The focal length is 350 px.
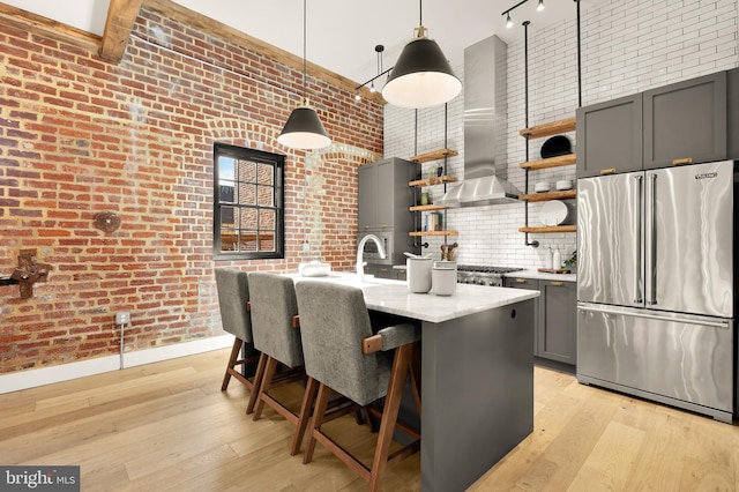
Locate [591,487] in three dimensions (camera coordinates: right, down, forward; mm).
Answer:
(1128, 1227, 1765)

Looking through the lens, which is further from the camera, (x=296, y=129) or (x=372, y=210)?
(x=372, y=210)

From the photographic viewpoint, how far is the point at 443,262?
82.6 inches

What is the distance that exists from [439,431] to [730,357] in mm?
2339

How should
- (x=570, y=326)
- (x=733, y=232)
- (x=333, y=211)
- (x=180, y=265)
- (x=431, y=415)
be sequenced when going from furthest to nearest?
(x=333, y=211), (x=180, y=265), (x=570, y=326), (x=733, y=232), (x=431, y=415)

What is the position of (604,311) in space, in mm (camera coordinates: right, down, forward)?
(2005, 557, 2969)

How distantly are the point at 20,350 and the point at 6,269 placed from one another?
71cm

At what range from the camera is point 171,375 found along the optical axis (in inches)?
129

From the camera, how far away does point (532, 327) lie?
2258mm

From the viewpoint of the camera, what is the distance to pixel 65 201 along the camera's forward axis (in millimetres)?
3205

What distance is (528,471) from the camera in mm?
1891

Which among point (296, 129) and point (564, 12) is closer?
point (296, 129)

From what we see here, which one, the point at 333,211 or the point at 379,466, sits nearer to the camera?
the point at 379,466

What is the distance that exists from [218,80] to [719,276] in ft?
16.7

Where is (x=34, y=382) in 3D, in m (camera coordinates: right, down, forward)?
(-2.94, 1.20, 3.05)

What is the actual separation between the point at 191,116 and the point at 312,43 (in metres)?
1.73

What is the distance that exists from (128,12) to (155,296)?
2.59m

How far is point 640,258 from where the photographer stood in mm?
2777

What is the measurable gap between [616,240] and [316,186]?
3.71 m

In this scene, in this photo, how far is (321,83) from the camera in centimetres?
525

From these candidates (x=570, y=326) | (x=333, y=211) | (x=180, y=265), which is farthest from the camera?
(x=333, y=211)

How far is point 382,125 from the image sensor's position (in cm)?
621

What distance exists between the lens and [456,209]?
198 inches
